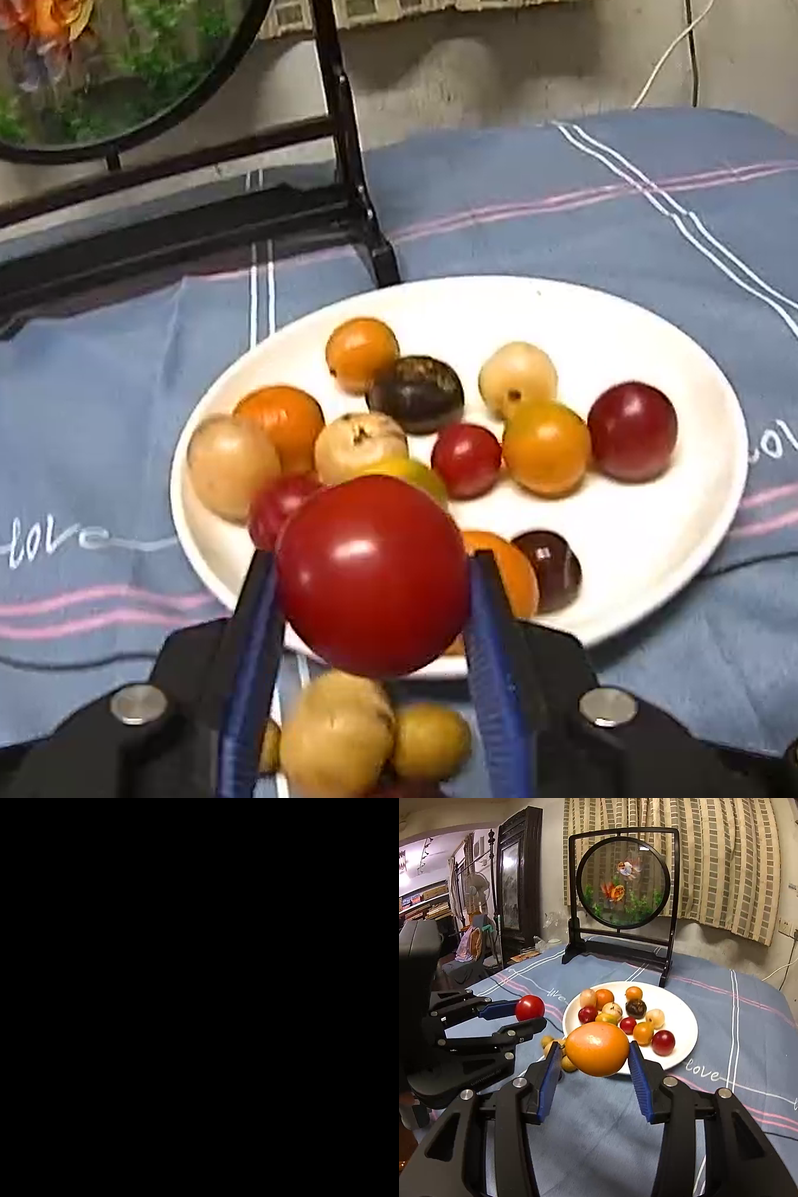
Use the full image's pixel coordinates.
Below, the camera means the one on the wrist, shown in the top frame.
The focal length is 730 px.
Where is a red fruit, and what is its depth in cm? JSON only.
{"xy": [372, 574], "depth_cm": 10.3}
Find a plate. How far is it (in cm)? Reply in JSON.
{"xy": [708, 449], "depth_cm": 29.0}
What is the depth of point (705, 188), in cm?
51.4
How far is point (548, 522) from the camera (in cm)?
29.5
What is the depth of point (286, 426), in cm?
32.1
